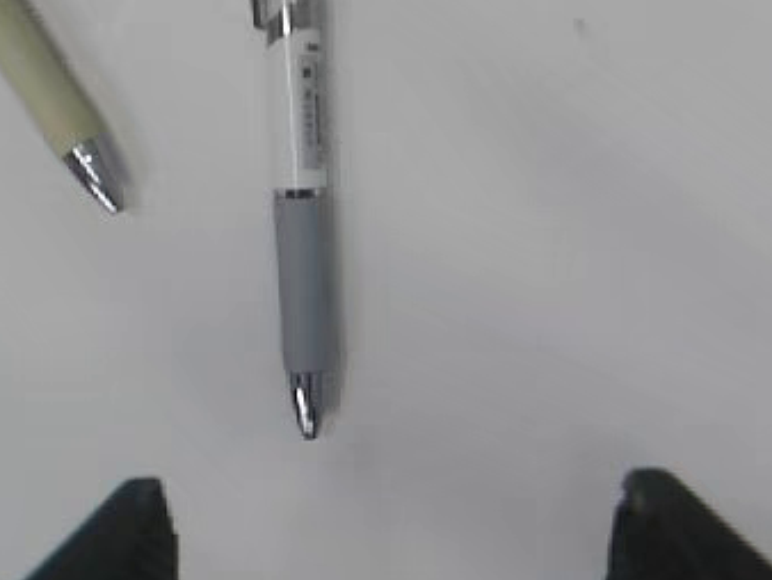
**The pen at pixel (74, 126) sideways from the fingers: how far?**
Left: 6.5 cm

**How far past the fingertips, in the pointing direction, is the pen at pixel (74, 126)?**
About 13.8 cm

